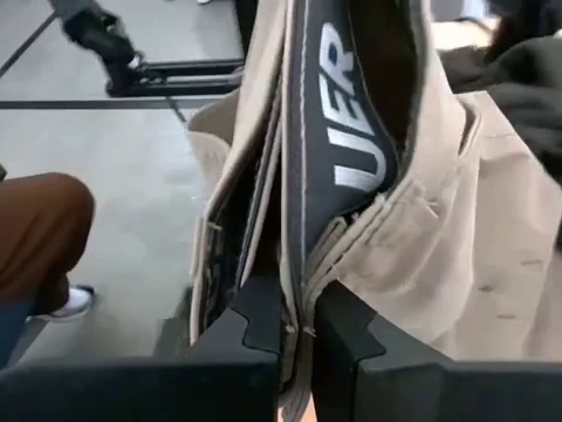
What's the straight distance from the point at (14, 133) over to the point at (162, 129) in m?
They're about 0.80 meters apart.
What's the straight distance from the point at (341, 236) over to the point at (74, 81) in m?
They're about 2.38 meters apart.
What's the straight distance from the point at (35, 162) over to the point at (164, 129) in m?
They're about 0.61 meters apart.
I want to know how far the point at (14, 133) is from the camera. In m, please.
Estimated at 1.81 meters.
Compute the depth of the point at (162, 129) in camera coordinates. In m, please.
About 1.71 meters.
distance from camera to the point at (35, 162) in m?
It's roughly 1.66 meters from the lens.
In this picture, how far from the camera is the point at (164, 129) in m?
1.70 meters.
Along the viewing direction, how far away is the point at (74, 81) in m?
Roughly 2.03 meters.
